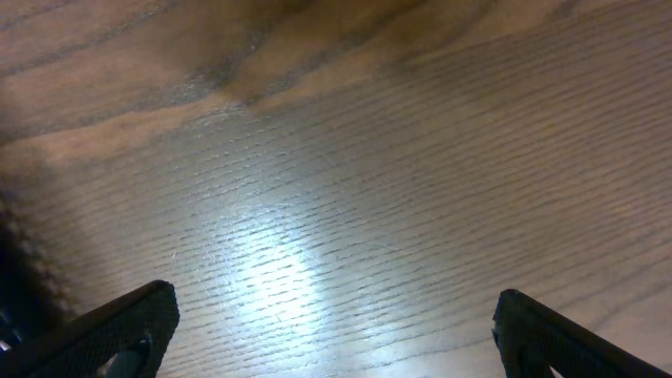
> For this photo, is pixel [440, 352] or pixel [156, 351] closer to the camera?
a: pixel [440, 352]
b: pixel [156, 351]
b
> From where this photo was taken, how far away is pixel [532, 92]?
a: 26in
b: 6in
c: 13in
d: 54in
b
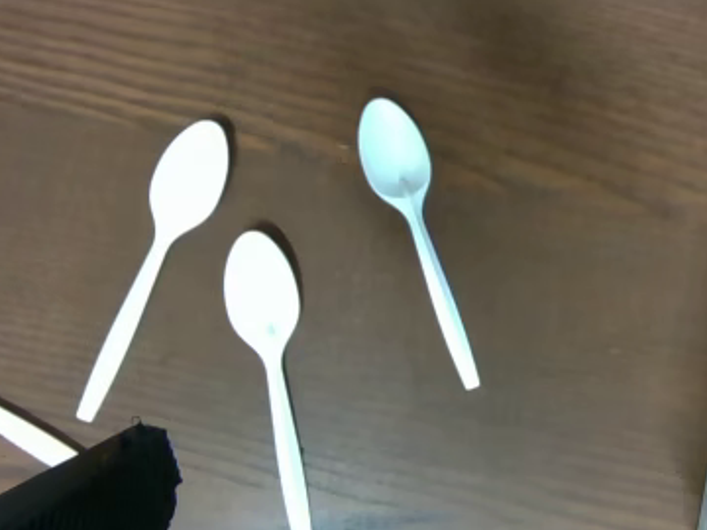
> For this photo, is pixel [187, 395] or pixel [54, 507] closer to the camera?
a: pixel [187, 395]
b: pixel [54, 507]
b
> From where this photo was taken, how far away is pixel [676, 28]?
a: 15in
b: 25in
a
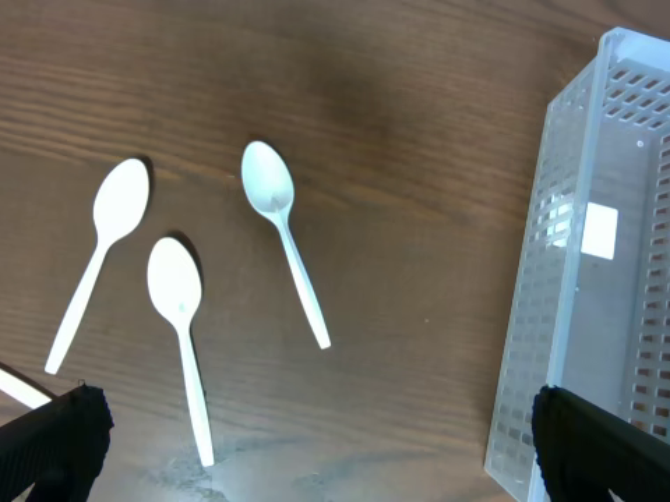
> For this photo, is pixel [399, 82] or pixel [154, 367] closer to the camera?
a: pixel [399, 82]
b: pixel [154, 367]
b
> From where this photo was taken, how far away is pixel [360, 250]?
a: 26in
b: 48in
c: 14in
c
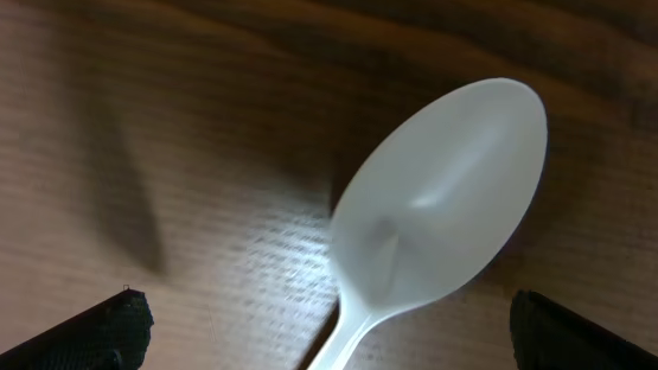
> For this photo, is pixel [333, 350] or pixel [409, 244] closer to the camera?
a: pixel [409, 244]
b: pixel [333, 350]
a
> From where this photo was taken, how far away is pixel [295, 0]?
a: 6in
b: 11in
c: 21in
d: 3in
d
